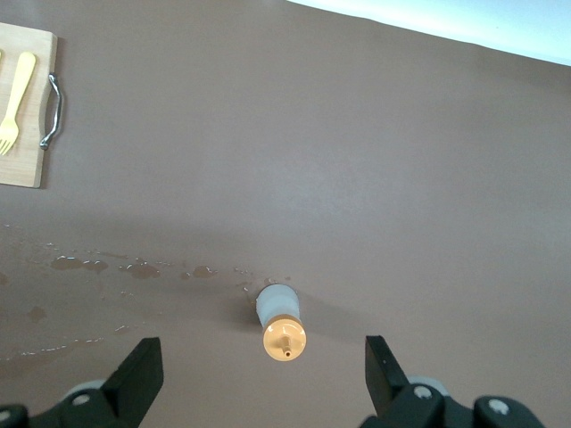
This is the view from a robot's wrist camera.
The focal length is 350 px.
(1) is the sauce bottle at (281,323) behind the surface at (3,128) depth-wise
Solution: No
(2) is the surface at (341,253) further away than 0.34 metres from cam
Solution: Yes
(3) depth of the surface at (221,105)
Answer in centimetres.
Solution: 56.6
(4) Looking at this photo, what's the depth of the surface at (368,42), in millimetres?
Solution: 585
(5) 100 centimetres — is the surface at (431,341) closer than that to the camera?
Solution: Yes
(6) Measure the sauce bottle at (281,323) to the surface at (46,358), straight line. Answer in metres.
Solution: 0.413
